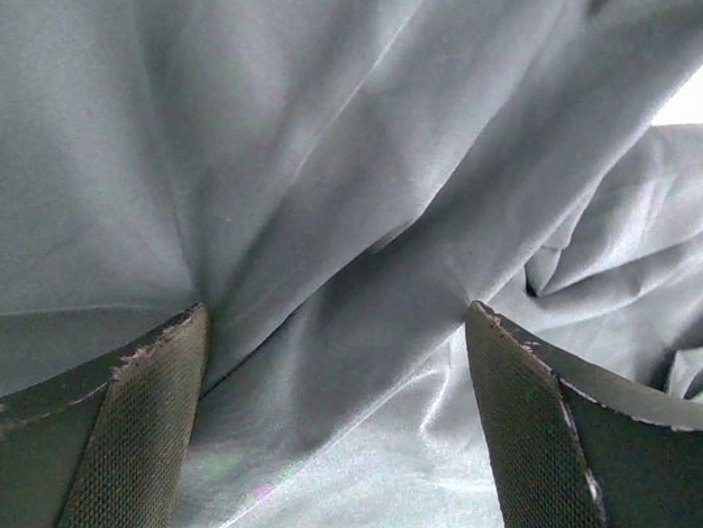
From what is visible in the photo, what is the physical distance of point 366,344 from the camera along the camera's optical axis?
0.494ft

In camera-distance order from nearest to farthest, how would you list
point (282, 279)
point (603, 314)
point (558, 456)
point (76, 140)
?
point (558, 456), point (76, 140), point (282, 279), point (603, 314)

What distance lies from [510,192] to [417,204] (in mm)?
35

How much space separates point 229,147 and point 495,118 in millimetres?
79

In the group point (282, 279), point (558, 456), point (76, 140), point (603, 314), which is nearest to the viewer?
point (558, 456)

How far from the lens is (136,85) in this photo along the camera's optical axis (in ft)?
0.375

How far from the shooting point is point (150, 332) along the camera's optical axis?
11.7cm

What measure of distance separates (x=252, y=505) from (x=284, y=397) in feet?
0.114

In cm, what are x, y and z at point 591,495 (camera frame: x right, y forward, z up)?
(3.6, 7.8, -3.4)

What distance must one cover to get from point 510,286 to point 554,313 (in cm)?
2.6

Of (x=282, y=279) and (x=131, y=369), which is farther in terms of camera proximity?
(x=282, y=279)

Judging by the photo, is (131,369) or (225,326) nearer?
(131,369)

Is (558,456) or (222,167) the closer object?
(558,456)

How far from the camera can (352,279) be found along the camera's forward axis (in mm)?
151

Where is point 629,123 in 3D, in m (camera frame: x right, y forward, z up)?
(0.085, 0.159, 0.043)

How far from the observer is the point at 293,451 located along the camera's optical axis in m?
0.149

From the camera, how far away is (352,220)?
5.38 inches

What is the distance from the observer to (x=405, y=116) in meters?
0.135

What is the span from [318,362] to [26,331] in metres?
0.075

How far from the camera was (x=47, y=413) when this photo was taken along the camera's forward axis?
72mm

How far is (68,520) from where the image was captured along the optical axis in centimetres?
7.5

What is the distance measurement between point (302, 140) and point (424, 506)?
0.507 feet

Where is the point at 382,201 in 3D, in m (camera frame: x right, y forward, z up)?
(0.008, 0.137, 0.017)
